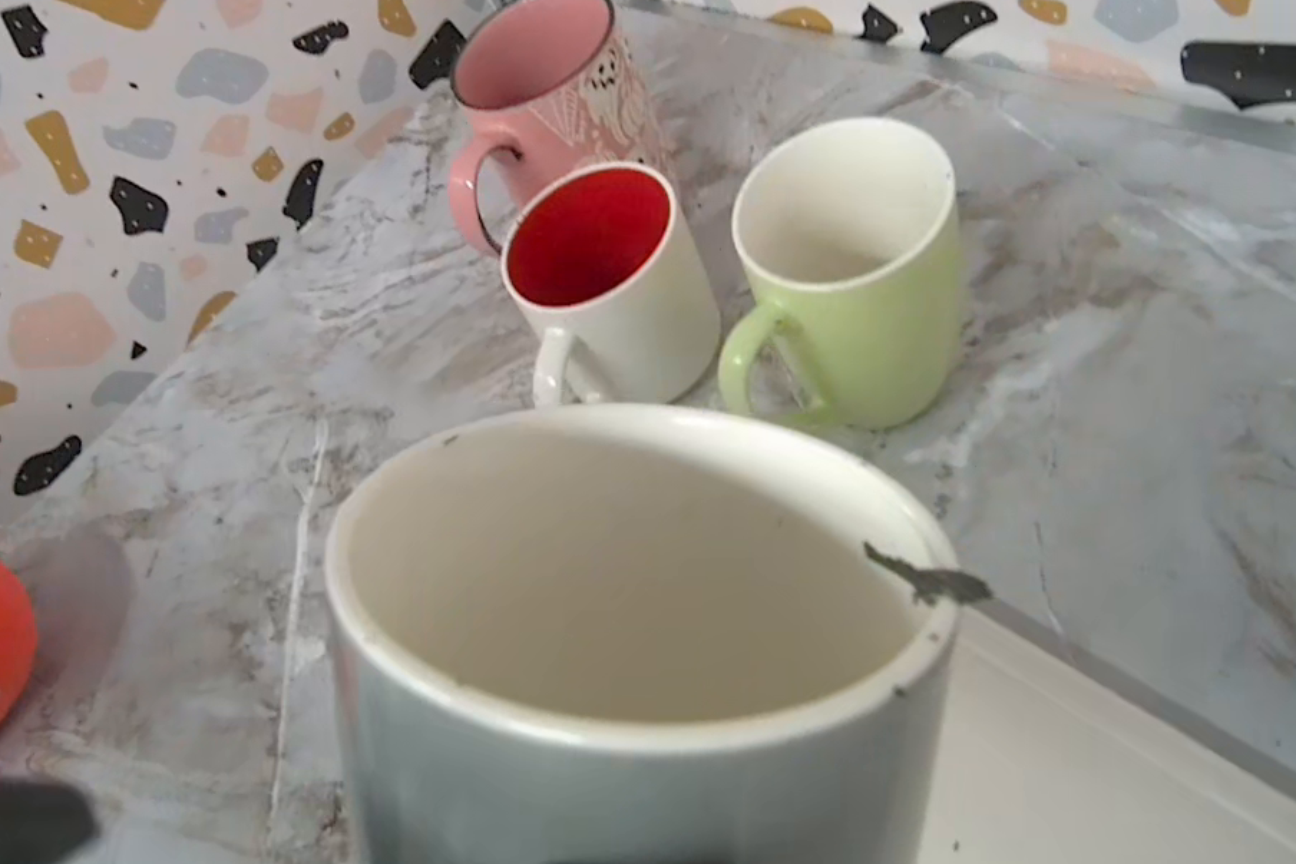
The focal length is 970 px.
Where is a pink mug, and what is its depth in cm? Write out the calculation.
Position in the image: (565, 89)
Endpoints: (467, 141), (638, 73)
Apparent size = √((638 - 467)² + (141 - 73)²) = 184 px
Physical size ≈ 8.6 cm
Distance = focal length × physical size / apparent size = 970 × 8.6 / 184 = 45.3 cm
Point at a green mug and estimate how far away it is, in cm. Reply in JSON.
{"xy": [843, 208], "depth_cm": 39.0}
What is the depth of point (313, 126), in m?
0.717
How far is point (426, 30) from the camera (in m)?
0.754
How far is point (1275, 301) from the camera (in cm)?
38.9
